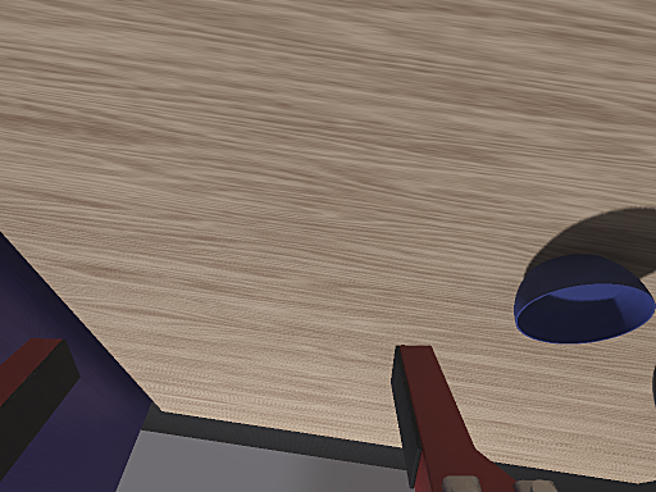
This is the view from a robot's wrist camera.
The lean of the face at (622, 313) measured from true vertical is 14 degrees.
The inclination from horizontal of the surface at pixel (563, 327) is 76 degrees.
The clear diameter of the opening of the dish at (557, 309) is 7 centimetres.
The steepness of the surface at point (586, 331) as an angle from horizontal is 82 degrees.
